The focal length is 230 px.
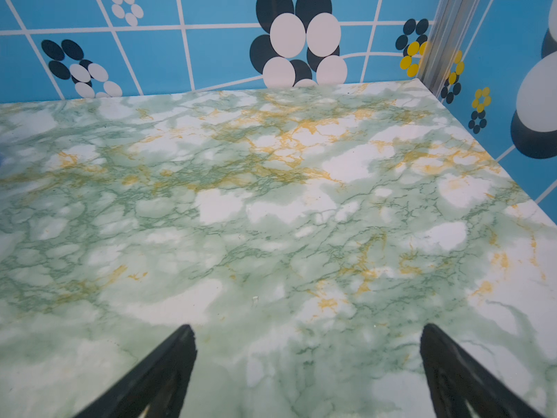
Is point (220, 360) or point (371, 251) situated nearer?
point (220, 360)

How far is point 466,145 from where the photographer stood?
281mm

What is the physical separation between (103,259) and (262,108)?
0.260 meters

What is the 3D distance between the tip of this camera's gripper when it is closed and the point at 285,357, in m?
0.069

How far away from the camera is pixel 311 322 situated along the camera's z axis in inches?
6.46

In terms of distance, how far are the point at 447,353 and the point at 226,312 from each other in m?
0.137

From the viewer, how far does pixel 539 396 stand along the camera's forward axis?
13.3 cm

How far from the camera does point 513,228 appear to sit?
20.5 centimetres

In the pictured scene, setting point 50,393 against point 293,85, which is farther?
point 293,85

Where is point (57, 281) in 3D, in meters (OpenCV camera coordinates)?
(-0.169, 0.052, 0.192)

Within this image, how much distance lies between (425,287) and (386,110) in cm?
25.7

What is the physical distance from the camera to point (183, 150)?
290 millimetres

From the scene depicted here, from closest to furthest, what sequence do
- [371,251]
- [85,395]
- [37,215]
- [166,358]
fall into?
[166,358] → [85,395] → [371,251] → [37,215]

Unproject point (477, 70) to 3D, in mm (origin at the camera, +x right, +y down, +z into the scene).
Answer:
(308, -199, 339)

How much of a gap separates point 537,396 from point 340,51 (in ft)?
1.446

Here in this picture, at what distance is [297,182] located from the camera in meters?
0.250

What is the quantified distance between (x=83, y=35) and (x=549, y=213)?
0.654 metres

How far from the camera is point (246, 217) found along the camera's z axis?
0.734ft

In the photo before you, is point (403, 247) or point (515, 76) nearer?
point (403, 247)

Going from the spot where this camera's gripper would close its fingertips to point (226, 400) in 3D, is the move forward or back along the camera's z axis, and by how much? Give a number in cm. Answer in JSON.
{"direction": "forward", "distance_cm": 4.5}

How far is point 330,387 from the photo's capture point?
0.463 feet

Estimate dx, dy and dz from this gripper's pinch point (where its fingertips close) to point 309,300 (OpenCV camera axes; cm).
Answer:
(1.7, 1.4, 7.8)

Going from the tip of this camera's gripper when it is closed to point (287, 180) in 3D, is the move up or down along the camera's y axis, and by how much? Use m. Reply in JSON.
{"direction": "up", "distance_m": 0.078}

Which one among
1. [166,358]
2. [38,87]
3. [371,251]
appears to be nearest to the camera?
[166,358]

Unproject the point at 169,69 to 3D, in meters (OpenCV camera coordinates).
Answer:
(-0.176, -0.213, 0.391)

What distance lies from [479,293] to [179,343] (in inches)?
8.18

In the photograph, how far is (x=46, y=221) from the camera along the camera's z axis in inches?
8.99
